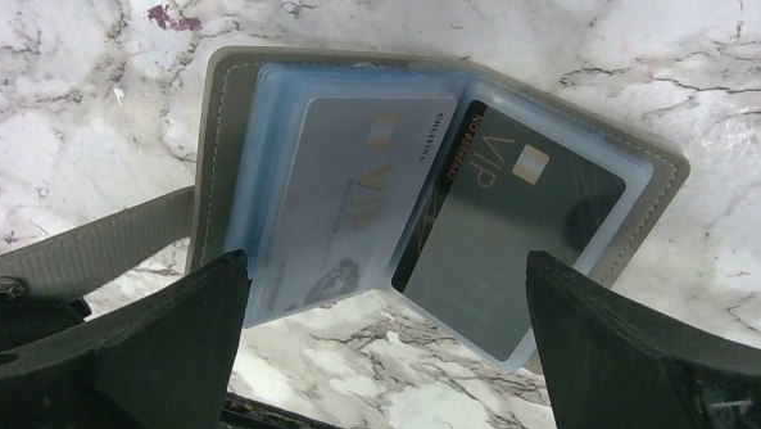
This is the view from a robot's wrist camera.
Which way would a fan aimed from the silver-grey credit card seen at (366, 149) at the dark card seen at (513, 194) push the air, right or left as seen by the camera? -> Right.
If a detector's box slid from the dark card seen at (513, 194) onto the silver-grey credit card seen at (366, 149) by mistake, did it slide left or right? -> Left.
